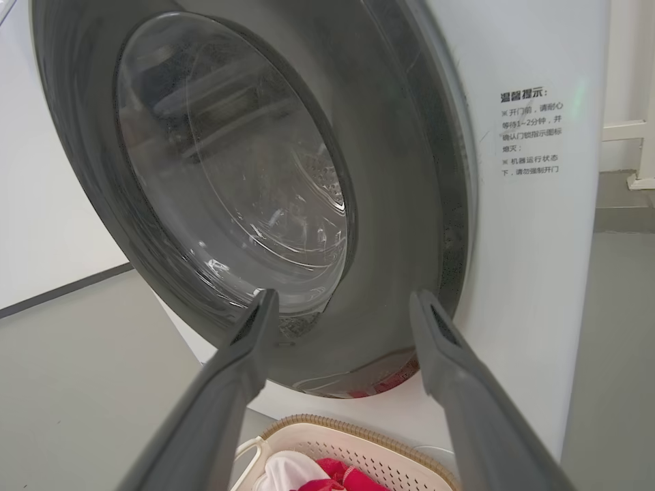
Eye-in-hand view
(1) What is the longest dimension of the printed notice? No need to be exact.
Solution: Estimated 2 in.
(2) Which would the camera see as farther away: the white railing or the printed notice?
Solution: The white railing is the more distant one.
